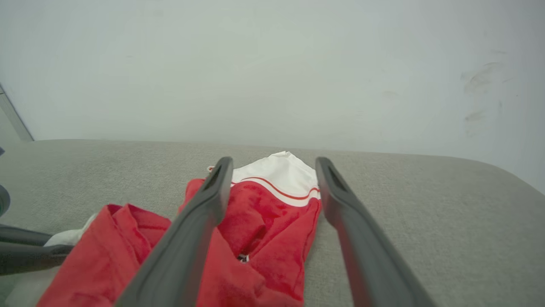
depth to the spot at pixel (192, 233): 7 cm
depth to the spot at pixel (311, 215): 20 cm
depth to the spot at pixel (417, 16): 40 cm
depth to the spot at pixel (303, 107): 52 cm
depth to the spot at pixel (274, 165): 31 cm
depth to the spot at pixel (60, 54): 54 cm
